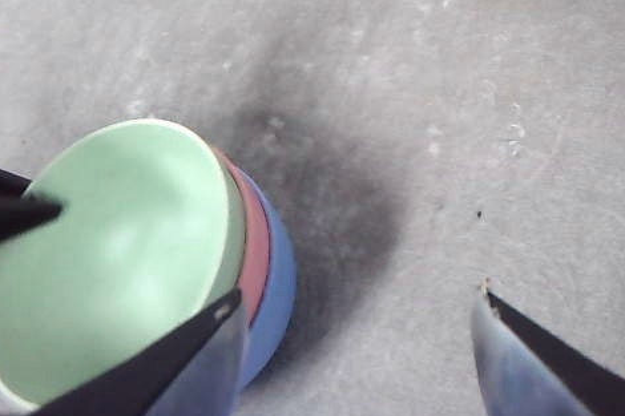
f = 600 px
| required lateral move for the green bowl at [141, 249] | left |
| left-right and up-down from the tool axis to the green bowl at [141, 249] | left: 12.6 cm; down: 8.6 cm |
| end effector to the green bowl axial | 19.5 cm |
